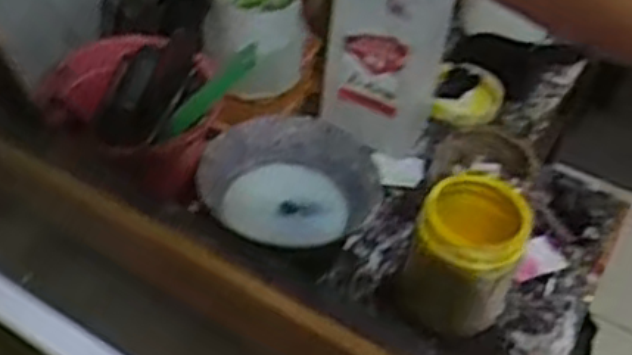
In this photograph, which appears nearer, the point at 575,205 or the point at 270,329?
the point at 270,329

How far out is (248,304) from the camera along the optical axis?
0.601 m

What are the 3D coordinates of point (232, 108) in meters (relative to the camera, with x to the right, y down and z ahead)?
(-0.082, -0.067, 0.876)

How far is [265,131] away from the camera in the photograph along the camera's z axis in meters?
0.825

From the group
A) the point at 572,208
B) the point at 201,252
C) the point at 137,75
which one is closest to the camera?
the point at 201,252

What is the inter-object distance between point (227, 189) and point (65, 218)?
175mm

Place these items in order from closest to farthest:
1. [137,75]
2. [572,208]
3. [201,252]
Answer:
[201,252]
[137,75]
[572,208]

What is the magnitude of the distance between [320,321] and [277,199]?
9.74 inches

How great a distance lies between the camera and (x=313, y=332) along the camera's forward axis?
58.5cm

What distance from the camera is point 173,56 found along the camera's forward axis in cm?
78.8

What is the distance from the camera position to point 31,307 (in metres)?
0.548

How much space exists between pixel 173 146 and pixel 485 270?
9.99 inches

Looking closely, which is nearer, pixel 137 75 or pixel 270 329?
pixel 270 329

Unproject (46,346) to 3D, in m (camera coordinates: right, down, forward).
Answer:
(-0.163, 0.103, 0.536)

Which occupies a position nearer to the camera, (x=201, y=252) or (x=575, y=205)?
(x=201, y=252)

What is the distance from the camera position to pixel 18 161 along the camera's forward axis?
2.163ft

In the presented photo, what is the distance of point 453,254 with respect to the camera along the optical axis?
0.688 m

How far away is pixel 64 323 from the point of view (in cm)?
54.2

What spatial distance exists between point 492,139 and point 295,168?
190 millimetres

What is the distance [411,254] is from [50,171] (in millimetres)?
327

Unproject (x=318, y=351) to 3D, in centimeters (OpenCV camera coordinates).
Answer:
(0.1, 11.2, 58.9)

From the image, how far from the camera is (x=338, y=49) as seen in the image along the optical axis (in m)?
0.859

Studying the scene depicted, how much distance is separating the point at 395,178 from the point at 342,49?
14.6cm
